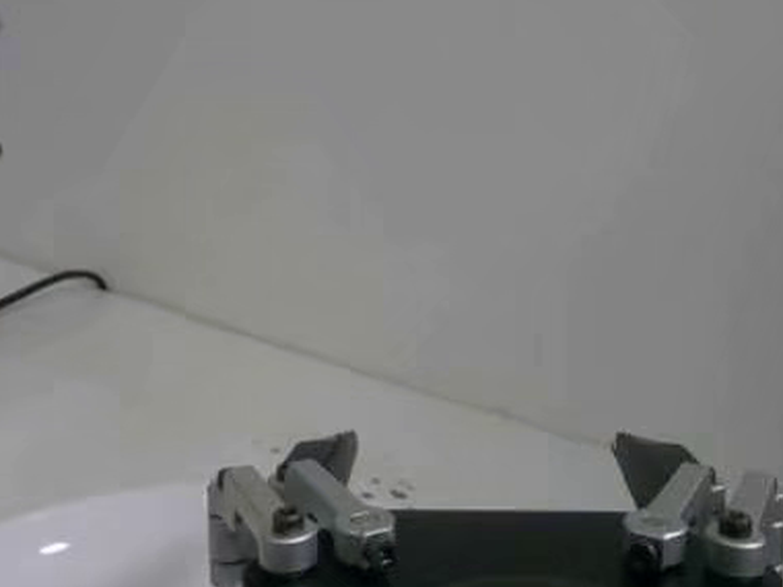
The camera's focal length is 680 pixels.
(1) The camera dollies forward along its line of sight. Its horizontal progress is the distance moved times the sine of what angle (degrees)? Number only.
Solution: 74
